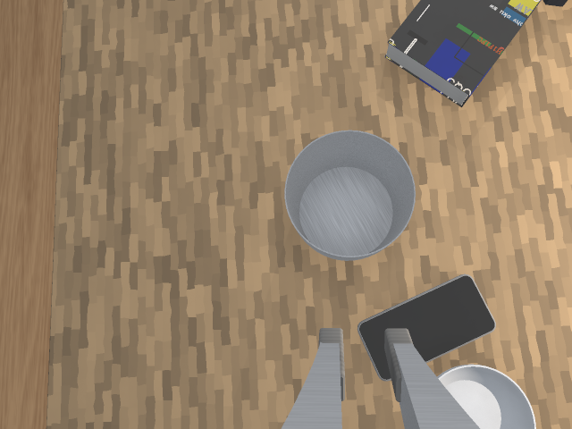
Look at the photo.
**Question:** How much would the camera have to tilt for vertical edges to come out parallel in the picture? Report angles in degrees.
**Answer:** 78

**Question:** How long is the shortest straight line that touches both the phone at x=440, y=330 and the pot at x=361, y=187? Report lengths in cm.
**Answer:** 7

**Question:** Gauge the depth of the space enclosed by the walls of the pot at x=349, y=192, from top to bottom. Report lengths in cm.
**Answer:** 10

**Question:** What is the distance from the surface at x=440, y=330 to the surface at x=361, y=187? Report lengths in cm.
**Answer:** 19

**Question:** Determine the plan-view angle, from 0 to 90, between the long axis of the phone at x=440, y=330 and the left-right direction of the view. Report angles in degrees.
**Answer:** 24

